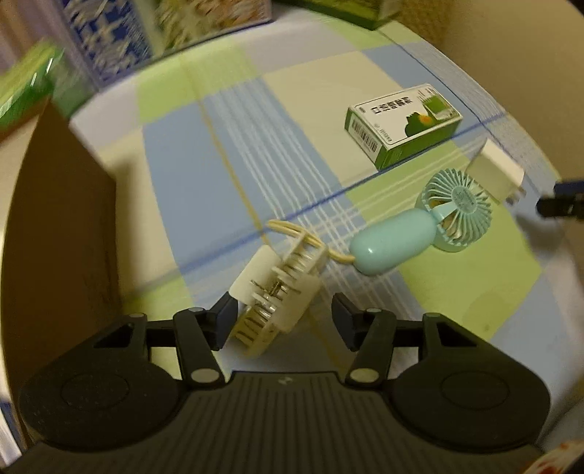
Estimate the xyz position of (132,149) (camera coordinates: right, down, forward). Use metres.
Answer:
(-0.159, -0.084, 0.238)

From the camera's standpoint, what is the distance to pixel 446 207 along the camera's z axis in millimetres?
173

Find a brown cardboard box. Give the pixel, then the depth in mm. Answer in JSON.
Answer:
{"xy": [58, 226], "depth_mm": 125}

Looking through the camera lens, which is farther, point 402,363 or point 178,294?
point 178,294

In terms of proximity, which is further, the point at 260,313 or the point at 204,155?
the point at 204,155

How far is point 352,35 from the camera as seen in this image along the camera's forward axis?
31.5 centimetres

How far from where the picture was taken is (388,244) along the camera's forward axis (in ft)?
0.56

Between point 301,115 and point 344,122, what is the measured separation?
1.66 inches

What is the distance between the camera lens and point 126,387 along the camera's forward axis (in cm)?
4.9

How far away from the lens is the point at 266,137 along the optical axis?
23.8 centimetres

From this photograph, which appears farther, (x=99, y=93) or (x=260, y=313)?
(x=99, y=93)

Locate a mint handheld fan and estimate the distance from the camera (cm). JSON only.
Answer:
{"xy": [419, 229], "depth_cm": 17.3}

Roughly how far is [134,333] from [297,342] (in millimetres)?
121

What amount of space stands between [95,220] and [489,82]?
100.6 centimetres

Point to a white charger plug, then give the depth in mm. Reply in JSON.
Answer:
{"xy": [494, 173], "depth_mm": 192}

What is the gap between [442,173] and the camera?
18.9cm

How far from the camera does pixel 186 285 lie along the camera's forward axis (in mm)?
188

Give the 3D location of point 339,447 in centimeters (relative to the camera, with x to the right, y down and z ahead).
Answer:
(1.0, 4.1, 3.8)

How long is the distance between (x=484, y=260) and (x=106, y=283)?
0.31 meters

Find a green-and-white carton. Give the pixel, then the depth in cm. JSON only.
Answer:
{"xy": [403, 121], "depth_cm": 20.7}

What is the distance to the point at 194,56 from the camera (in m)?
0.30
